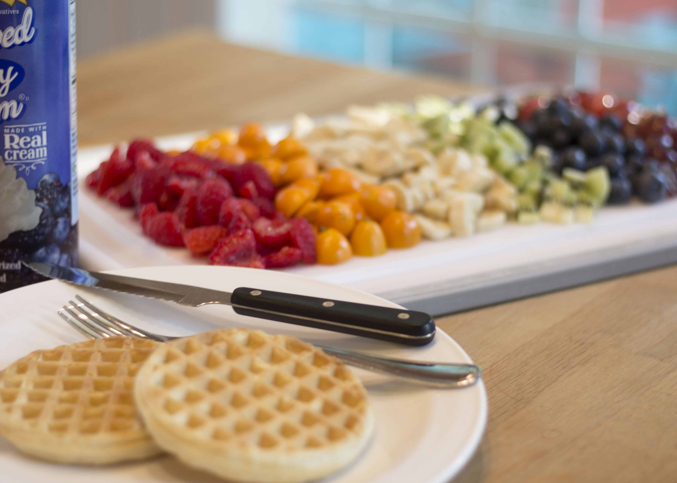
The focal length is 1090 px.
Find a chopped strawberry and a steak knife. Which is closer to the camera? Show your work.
Chopped strawberry: at (235, 249), depth ≈ 60.8 cm
Steak knife: at (268, 306), depth ≈ 50.2 cm
Depths: 50.2 < 60.8
Answer: steak knife
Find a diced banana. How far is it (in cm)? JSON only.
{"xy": [465, 198], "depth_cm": 69.1}
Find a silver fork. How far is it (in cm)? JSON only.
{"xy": [369, 362], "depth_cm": 46.6}
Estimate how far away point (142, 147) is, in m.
0.736
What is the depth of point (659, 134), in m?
0.819
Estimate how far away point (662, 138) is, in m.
0.809
